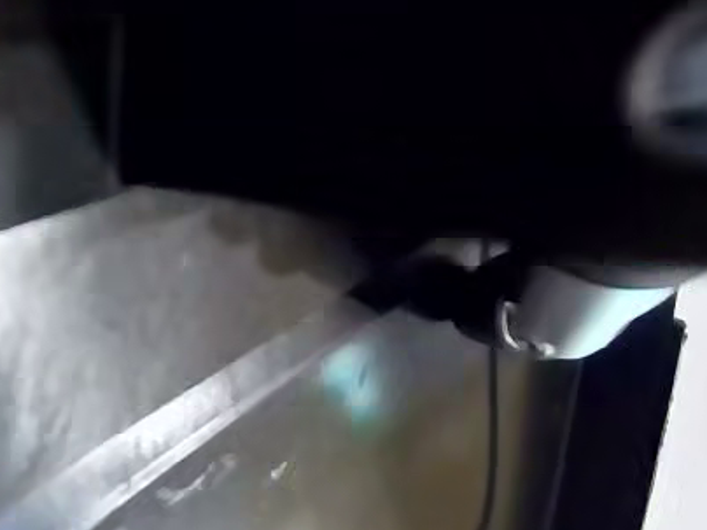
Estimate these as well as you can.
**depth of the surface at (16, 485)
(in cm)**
5.9

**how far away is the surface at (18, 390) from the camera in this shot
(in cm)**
5.9

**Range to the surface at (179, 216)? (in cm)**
7.1

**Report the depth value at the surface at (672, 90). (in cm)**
4.8

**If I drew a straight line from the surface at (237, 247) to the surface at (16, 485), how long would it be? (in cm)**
4.3

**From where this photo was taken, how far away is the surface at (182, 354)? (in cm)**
7.3

